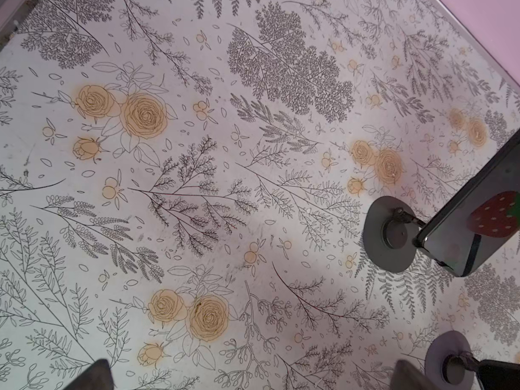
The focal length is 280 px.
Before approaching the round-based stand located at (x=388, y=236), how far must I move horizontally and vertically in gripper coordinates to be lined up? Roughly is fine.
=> right by 15 centimetres, then down by 8 centimetres
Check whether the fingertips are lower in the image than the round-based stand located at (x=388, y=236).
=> yes
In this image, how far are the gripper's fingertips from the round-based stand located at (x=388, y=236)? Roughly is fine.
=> around 28 centimetres
